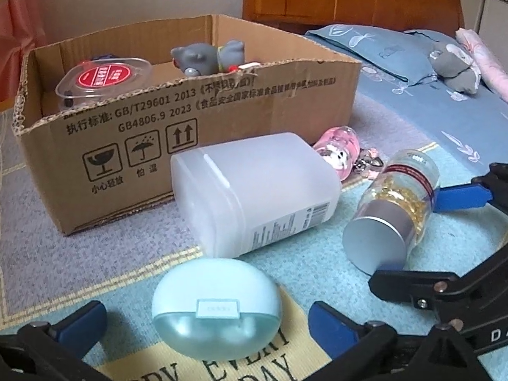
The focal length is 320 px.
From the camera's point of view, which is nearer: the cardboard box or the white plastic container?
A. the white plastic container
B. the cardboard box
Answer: A. the white plastic container
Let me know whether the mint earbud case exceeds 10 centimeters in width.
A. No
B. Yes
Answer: A. No
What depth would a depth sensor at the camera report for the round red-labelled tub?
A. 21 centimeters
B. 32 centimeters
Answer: A. 21 centimeters
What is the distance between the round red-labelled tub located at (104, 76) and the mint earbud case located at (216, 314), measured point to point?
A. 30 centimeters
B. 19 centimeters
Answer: B. 19 centimeters
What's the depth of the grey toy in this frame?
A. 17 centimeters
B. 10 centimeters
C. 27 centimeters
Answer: C. 27 centimeters
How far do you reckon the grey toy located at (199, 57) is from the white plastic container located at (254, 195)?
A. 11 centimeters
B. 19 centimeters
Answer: B. 19 centimeters
